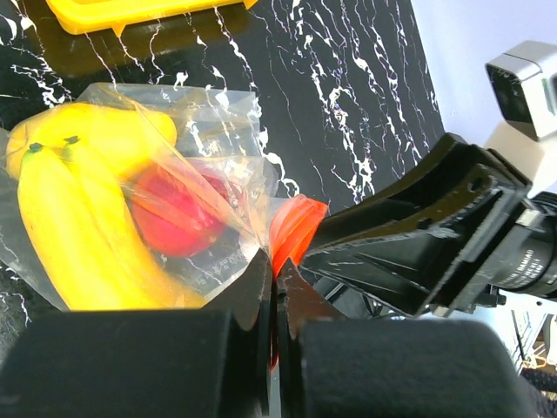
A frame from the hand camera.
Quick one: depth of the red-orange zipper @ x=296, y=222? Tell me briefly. The red-orange zipper @ x=296, y=222 sits 13.4 centimeters from the camera.
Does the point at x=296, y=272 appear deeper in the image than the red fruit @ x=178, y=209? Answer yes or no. no
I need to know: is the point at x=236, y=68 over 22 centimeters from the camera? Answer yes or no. yes
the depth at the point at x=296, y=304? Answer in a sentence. The point at x=296, y=304 appears at a camera distance of 8.6 centimeters.
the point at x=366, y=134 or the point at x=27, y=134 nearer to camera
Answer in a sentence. The nearer to the camera, of the point at x=366, y=134 and the point at x=27, y=134, is the point at x=27, y=134.
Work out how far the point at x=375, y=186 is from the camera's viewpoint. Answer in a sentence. The point at x=375, y=186 lies at roughly 51.9 centimeters from the camera.
